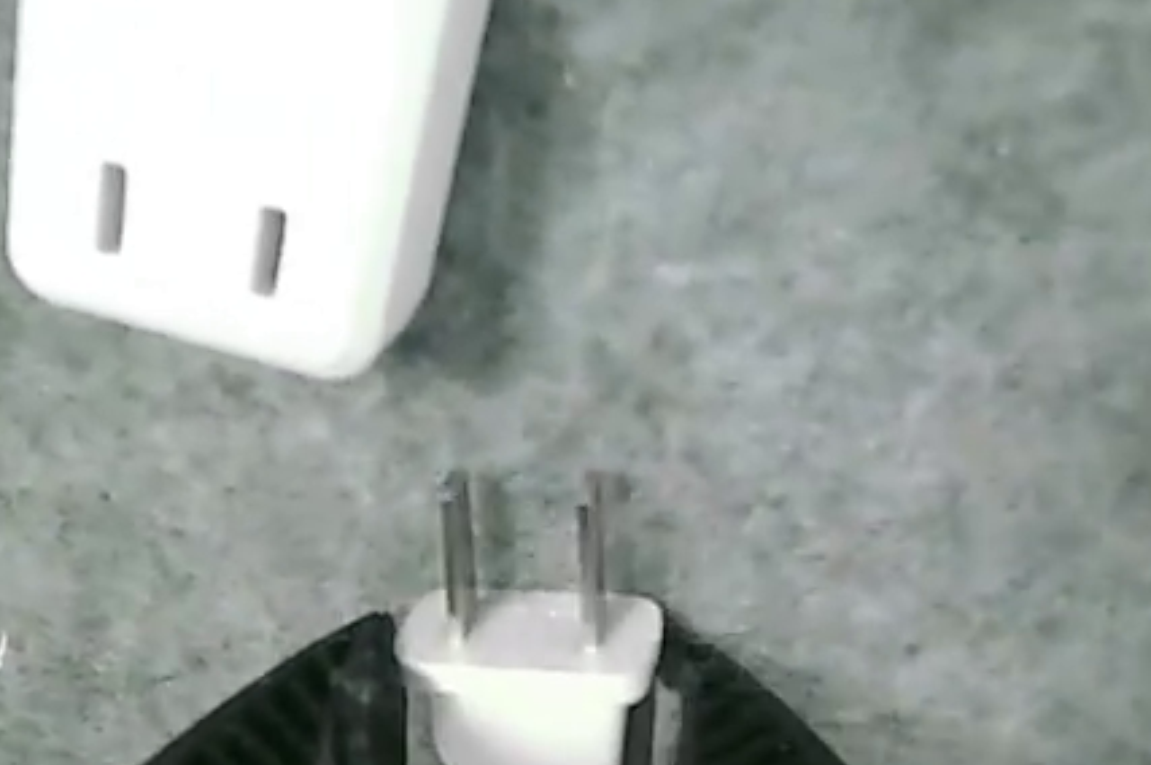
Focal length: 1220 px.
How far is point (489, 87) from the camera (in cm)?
10.7
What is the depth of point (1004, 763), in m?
0.13
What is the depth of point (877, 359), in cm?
11.4
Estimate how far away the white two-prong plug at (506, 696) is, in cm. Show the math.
Actual size ≈ 2.1 cm
Opposite edges: (411, 673), (623, 725)
Size in pixels = √((623 - 411)² + (725 - 673)²) = 218 px
Depth = focal length × actual size / size in pixels = 1220 × 2.1 / 218 = 11.8 cm
